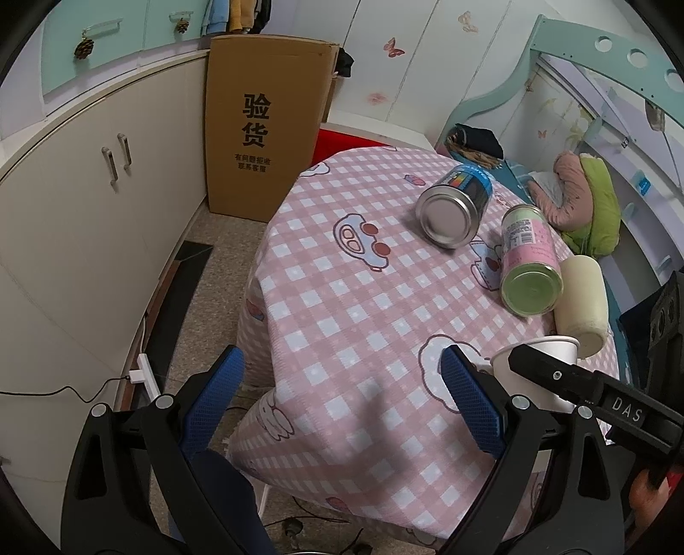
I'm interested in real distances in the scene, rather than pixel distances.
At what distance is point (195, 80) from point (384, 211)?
0.868 meters

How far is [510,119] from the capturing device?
1.279 metres

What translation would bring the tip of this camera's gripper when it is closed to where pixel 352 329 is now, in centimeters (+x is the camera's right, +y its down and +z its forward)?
(0.6, 0.2, 4.2)

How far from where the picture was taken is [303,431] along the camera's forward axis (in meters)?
0.130

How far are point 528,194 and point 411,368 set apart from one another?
1.735 m

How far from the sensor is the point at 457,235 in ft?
0.743

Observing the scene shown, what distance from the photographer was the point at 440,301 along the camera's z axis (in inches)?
8.21

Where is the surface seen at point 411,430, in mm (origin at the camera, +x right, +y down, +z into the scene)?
(42, 96, 137)

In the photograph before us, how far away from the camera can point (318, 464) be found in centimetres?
13.1

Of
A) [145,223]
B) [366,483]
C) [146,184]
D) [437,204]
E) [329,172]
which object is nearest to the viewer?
[366,483]

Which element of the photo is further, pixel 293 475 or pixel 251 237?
pixel 251 237

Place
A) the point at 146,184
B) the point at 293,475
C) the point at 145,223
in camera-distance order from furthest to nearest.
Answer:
the point at 145,223 > the point at 146,184 > the point at 293,475

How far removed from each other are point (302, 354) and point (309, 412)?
3.6 centimetres

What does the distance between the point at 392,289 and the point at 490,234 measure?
0.638 feet

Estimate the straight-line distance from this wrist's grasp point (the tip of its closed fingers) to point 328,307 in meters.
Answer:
0.050

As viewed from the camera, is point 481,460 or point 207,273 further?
point 207,273

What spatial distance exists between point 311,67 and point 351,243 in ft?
2.529

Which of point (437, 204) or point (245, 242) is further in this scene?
point (245, 242)

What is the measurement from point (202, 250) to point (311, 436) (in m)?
1.044

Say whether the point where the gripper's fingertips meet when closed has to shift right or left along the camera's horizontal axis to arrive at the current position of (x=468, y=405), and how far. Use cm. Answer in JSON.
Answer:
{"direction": "right", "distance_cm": 4.8}

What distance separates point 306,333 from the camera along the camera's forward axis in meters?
0.162

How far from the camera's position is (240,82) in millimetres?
667

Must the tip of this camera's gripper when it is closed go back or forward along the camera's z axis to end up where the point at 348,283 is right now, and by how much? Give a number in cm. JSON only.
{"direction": "forward", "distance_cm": 6.4}

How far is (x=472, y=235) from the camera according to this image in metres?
0.221

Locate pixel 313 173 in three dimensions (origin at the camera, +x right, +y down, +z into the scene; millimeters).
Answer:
(-32, -113, 277)

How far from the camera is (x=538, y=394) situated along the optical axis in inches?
4.17

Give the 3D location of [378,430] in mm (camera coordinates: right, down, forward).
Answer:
(21, 91, 133)
